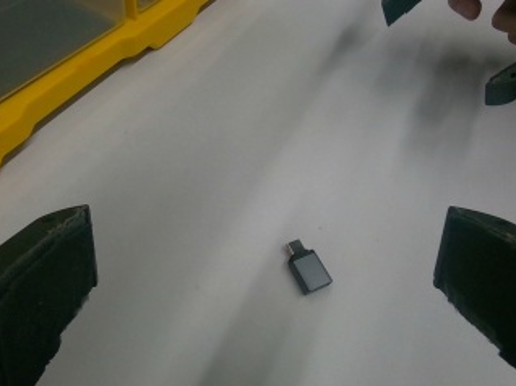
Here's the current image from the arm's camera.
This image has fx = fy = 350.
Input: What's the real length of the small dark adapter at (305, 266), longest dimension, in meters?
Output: 0.025
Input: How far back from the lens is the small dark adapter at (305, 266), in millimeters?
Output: 170
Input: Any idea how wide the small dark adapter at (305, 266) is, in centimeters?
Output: 1.5
